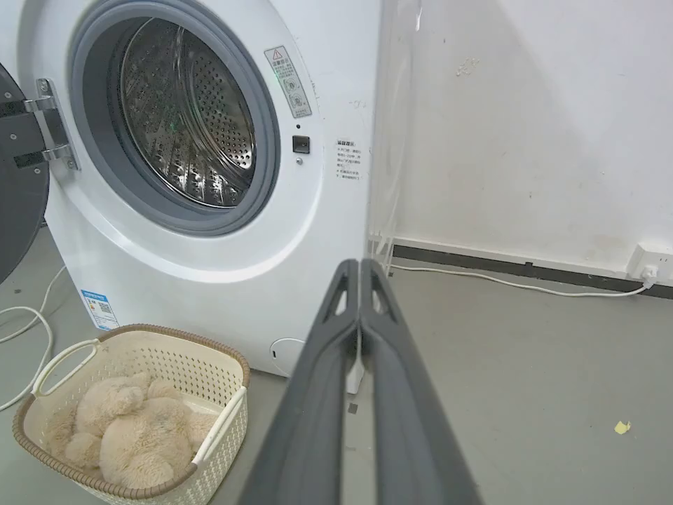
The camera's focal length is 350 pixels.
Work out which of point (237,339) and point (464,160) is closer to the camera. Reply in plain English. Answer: Point (237,339).
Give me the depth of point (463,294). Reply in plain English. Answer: Roughly 92.7 cm from the viewpoint.
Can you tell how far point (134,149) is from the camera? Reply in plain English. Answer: About 59.7 cm.
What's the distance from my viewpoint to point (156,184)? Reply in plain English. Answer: Around 60.7 cm.
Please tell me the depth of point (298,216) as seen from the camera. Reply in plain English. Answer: Roughly 49.3 cm.
